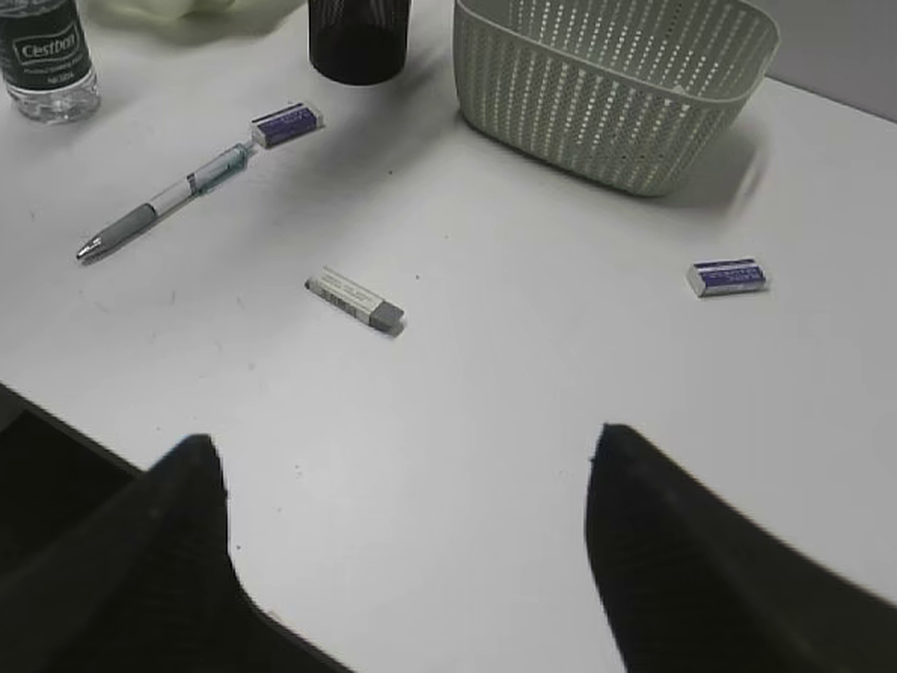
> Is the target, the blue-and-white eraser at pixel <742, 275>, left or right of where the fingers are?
right
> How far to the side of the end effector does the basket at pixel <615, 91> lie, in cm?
right by 13.2 cm
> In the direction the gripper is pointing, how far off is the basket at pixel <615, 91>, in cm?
37.4 cm
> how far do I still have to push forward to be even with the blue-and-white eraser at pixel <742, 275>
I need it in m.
0.334 m
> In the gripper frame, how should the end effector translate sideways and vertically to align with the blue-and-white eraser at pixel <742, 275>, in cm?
right by 21.3 cm; down by 8.6 cm
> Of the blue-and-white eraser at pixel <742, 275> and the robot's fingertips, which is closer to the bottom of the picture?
the robot's fingertips
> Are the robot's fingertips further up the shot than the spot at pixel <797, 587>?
yes
